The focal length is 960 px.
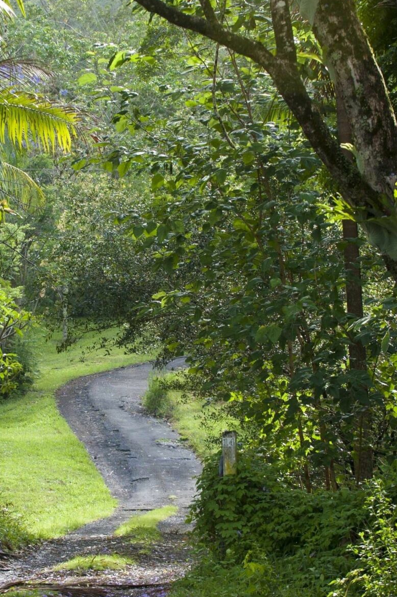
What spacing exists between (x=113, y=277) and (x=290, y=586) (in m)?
10.1

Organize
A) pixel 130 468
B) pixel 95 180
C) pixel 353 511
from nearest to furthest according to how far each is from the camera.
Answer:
1. pixel 353 511
2. pixel 130 468
3. pixel 95 180

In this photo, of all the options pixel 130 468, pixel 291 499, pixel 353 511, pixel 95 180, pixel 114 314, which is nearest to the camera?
pixel 353 511

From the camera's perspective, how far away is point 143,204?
1621 centimetres

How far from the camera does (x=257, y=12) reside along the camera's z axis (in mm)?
10036

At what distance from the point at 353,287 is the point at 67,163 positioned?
20.7 metres

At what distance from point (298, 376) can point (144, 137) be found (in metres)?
2.90

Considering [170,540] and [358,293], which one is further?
[170,540]

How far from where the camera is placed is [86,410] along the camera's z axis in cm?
3099

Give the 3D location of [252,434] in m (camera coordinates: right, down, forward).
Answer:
(0.68, 1.75, 12.34)

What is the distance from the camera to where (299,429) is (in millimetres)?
9243

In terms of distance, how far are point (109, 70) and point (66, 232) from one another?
11.9 metres

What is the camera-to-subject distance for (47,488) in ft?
65.5

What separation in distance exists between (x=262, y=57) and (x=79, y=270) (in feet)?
37.7

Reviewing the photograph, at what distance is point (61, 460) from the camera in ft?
76.6

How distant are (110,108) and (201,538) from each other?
19.2ft

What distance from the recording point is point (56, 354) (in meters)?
42.1

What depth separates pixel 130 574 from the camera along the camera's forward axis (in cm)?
1158

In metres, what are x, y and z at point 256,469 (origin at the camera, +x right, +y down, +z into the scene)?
(0.65, 1.93, 10.86)

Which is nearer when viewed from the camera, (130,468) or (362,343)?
(362,343)

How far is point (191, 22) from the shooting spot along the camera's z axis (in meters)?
6.36

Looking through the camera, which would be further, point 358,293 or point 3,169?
point 3,169

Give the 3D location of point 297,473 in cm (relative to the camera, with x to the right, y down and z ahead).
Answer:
(120, 214, 1180)
